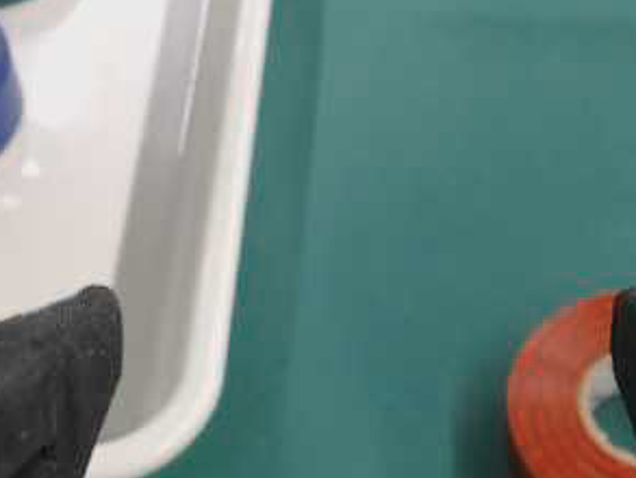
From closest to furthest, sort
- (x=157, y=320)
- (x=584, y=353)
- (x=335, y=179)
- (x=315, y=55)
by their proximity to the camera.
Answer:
1. (x=584, y=353)
2. (x=157, y=320)
3. (x=335, y=179)
4. (x=315, y=55)

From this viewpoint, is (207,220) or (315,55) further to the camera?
(315,55)

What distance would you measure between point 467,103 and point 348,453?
13.4 centimetres

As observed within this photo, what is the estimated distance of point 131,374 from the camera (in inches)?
15.16

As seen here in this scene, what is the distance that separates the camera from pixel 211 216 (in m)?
0.370

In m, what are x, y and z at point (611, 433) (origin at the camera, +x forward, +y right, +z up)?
(0.367, 0.078, -0.052)

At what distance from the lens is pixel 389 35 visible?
0.467 metres

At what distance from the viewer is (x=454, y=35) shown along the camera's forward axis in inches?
18.36

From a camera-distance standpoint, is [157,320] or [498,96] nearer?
[157,320]

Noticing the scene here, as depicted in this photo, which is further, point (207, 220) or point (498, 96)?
point (498, 96)

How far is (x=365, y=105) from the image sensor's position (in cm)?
44.7

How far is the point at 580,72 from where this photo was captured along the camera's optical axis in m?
0.454

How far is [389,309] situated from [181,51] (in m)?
0.126

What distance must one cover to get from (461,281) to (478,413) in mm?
45

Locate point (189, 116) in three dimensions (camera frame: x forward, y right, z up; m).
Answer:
(0.446, -0.041, 0.039)

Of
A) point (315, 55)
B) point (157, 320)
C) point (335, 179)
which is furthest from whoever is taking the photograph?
point (315, 55)

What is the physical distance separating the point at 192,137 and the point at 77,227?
47 mm

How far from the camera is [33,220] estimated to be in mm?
420

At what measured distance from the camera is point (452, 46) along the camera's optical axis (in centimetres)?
46.2

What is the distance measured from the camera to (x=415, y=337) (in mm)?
391

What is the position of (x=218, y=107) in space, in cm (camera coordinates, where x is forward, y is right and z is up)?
(40.8, -2.9, 3.9)

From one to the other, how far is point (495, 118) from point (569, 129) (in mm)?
24

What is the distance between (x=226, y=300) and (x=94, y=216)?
0.083 m
